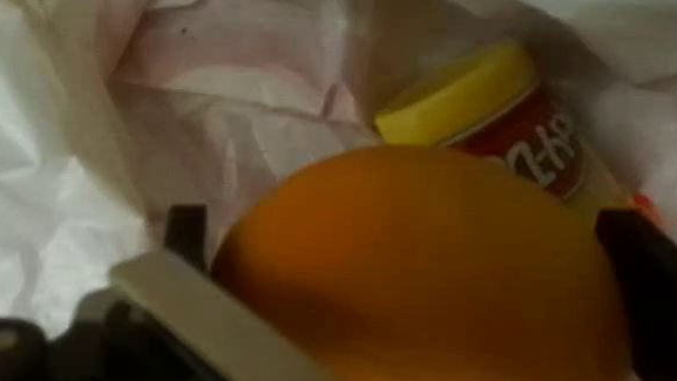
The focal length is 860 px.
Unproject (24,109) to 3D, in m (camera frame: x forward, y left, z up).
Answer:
(0.180, 0.068, 0.017)

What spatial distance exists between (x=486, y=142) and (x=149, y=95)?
0.349 ft

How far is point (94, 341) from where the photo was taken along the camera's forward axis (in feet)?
0.372

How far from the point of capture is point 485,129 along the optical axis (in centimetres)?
19.3

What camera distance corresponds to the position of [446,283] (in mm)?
130

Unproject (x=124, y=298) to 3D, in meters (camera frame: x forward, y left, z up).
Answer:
(0.116, 0.029, -0.015)

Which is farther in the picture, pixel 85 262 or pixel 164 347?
pixel 85 262

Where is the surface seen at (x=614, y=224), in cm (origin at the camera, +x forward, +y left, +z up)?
(16.6, -5.0, -0.6)

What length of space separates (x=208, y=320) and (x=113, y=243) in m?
0.085

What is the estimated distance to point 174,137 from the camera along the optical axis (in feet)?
0.862

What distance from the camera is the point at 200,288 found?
11.5cm

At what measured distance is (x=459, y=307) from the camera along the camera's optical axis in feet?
0.423

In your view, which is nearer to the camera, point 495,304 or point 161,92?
point 495,304

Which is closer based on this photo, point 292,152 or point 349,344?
point 349,344

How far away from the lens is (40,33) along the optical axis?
0.610 ft

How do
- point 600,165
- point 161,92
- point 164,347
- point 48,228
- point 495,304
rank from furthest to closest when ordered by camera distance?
point 161,92
point 600,165
point 48,228
point 495,304
point 164,347

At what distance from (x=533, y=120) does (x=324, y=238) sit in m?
0.082

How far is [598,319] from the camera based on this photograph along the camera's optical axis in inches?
5.48

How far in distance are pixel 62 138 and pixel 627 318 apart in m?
0.115

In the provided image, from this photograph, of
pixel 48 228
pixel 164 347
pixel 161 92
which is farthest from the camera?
pixel 161 92

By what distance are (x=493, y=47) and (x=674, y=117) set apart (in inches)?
1.64

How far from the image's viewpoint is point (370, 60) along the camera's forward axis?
0.206 m
